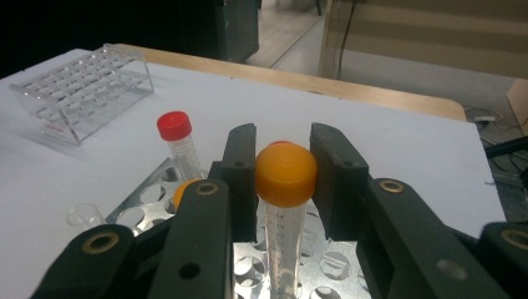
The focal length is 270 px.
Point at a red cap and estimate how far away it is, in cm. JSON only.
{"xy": [174, 127], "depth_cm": 17.2}
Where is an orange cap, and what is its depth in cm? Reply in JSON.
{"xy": [287, 165], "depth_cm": 9.0}
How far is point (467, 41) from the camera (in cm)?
124.5
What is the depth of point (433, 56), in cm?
134.0
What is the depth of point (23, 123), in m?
0.402
